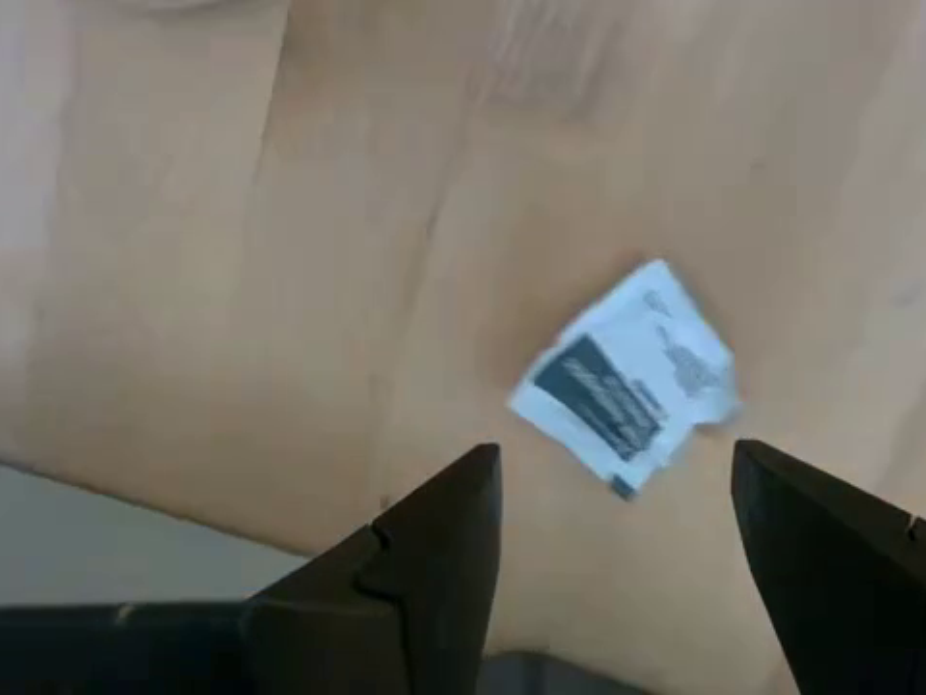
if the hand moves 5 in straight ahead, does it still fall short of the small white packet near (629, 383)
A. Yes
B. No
B.
